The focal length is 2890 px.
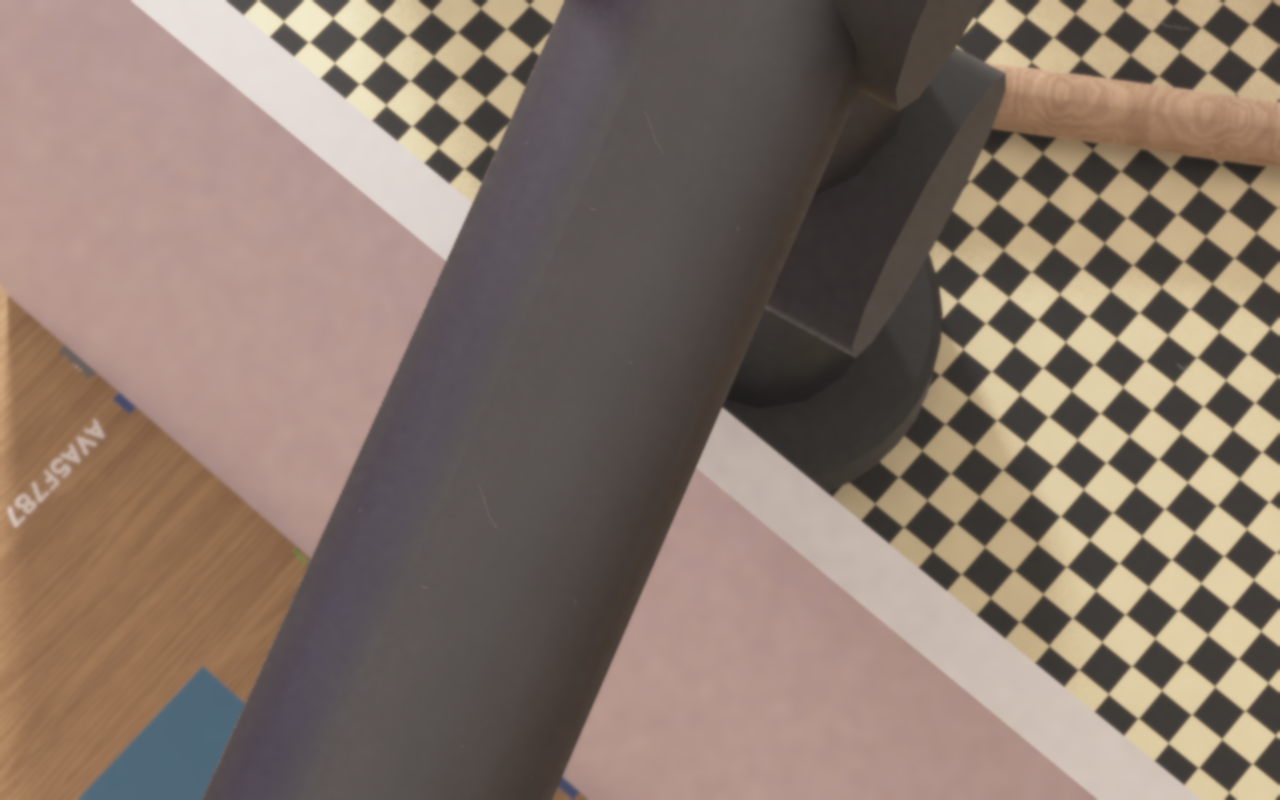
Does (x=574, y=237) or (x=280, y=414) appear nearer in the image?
(x=574, y=237)

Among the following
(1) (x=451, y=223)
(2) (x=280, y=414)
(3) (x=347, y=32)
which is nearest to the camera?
(1) (x=451, y=223)

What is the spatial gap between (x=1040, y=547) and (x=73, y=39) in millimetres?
401

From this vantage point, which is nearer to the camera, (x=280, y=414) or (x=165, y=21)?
(x=165, y=21)

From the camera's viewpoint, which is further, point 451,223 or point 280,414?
point 280,414

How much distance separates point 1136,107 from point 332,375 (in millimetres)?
348

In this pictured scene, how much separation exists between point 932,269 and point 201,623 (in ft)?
2.484

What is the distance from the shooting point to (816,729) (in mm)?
1062

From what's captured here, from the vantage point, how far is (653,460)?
0.684 m

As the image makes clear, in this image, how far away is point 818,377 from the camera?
3.414 feet

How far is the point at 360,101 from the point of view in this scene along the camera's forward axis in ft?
3.728

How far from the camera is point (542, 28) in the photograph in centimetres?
114.5

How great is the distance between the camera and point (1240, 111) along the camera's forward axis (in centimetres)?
110.3

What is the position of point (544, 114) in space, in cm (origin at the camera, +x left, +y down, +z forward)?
(2.3, -6.9, 69.6)

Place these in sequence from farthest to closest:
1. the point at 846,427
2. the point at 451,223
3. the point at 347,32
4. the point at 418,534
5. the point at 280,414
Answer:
the point at 280,414 → the point at 347,32 → the point at 846,427 → the point at 451,223 → the point at 418,534

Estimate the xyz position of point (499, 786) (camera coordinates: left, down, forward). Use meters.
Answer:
(0.032, 0.089, 0.668)

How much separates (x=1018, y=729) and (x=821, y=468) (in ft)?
0.695

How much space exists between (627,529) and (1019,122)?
47.4 centimetres

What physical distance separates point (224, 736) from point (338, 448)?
407 mm

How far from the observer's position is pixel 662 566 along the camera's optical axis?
1.032 m

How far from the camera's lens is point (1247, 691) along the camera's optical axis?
1.058 m

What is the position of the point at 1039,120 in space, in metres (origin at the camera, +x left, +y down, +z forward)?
(-0.153, -0.107, 1.109)

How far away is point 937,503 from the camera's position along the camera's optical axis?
108.2 cm
